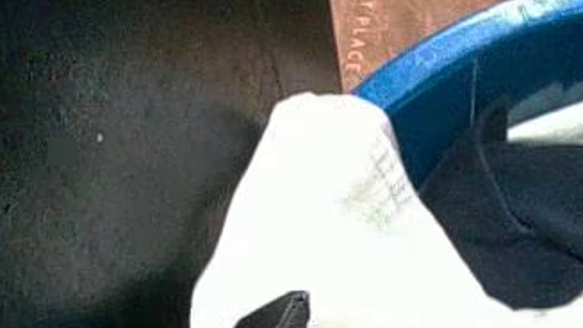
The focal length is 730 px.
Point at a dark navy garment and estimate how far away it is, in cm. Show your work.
Position in the image: (546, 221)
Edge pixels: (525, 307), (573, 146)
Apparent span = √((573 - 525)² + (307 - 146)²) = 168 px
Physical span ≈ 6.2 cm
Depth = focal length · physical span / apparent span = 730 · 6.2 / 168 = 26.9 cm
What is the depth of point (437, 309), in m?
0.24
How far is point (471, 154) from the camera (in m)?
0.27
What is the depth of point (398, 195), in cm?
23.5
